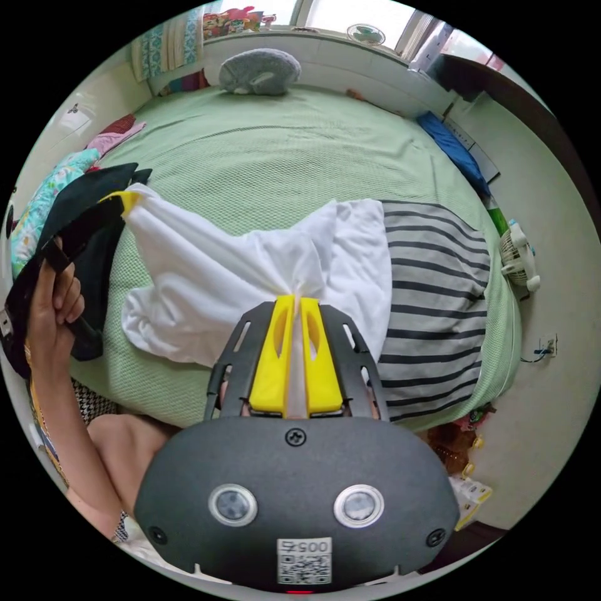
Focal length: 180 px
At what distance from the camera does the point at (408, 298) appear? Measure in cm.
~23.0 cm
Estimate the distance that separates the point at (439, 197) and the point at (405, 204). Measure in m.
~0.289 m
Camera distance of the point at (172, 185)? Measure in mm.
~270 mm
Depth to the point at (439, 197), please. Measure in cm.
~38.6 cm
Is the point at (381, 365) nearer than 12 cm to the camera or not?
No
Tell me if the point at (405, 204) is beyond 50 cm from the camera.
No
